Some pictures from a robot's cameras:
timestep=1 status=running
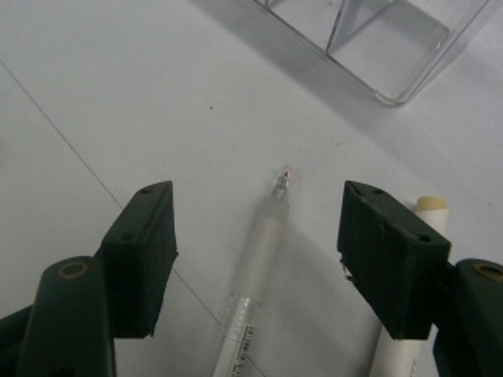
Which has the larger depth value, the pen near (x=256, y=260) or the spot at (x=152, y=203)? the pen near (x=256, y=260)
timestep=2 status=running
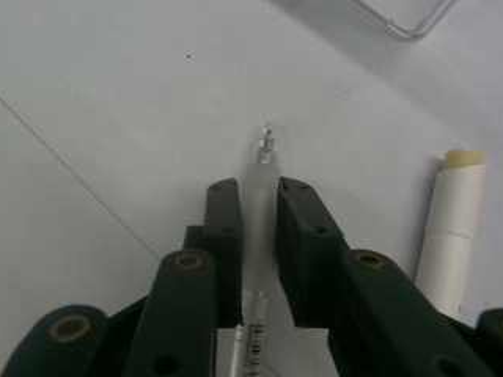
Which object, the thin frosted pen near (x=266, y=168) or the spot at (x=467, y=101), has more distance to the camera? the spot at (x=467, y=101)
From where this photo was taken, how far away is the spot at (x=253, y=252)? 0.092 metres
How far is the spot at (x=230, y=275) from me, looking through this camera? 0.075 metres
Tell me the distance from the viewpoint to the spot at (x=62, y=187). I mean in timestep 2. 0.112 metres
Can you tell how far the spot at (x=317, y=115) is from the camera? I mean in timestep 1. 0.158 metres
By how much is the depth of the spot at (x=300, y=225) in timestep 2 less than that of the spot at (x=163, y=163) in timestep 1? 0.071 metres
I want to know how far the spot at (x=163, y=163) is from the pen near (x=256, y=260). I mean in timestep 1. 0.058 metres
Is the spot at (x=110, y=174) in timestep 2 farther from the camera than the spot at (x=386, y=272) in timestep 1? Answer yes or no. yes
